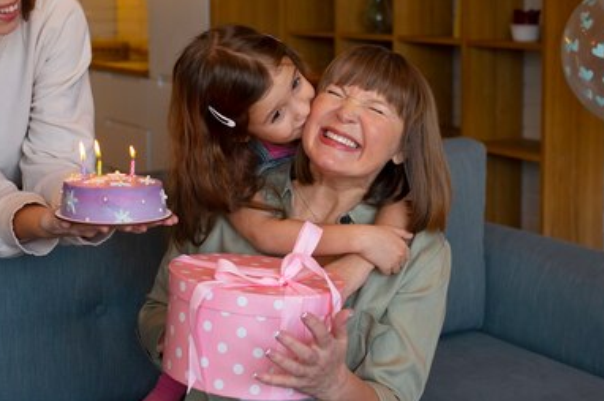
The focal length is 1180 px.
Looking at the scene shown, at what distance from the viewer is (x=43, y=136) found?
6.60ft

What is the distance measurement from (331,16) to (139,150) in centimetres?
114

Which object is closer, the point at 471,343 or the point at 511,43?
the point at 471,343

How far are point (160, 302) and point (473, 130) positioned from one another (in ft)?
7.32

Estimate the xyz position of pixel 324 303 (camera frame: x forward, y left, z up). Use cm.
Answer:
(149, -3, -13)

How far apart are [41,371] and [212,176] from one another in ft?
1.77

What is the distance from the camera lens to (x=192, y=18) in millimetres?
5157

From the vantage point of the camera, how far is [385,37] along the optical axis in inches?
169

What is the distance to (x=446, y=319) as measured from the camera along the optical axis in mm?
2580

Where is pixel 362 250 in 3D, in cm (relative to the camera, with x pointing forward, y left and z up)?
(173, -9, -7)

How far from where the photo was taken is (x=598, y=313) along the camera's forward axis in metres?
2.40

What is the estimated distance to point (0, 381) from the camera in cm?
205

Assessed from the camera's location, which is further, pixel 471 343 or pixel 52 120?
pixel 471 343

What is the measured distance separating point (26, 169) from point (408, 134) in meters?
0.67

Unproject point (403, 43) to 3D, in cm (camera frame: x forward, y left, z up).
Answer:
(429, -37, 57)

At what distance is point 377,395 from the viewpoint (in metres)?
1.64

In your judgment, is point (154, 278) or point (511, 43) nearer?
point (154, 278)

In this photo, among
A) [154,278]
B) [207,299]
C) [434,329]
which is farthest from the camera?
[154,278]

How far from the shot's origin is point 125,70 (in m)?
5.65

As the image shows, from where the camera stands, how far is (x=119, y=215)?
5.24 feet

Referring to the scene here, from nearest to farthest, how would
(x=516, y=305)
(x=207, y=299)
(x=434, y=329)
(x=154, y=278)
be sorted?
1. (x=207, y=299)
2. (x=434, y=329)
3. (x=154, y=278)
4. (x=516, y=305)

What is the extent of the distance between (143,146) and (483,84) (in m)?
2.03

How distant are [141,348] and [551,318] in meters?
0.88
